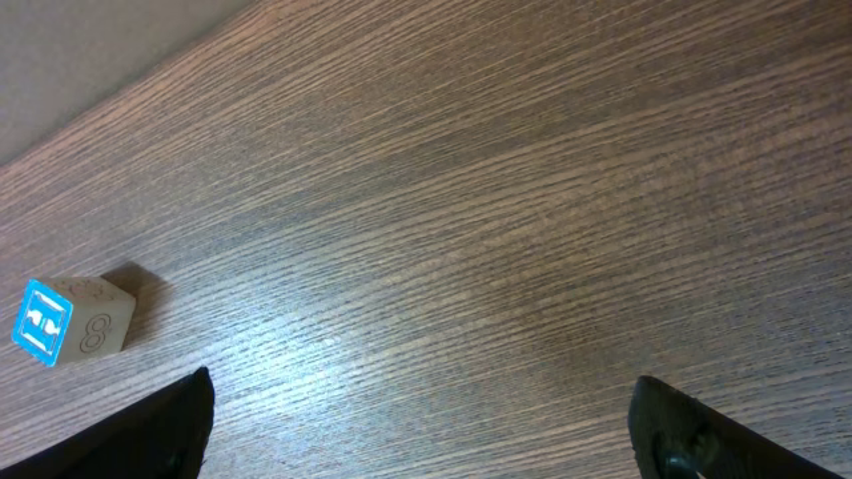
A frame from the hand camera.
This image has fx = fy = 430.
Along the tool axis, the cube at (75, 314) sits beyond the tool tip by 7.5 cm.
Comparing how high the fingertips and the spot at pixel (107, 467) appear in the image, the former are higher.
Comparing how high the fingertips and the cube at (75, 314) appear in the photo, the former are lower.
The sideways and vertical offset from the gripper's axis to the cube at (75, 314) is 14.4 cm to the left and 3.2 cm down.
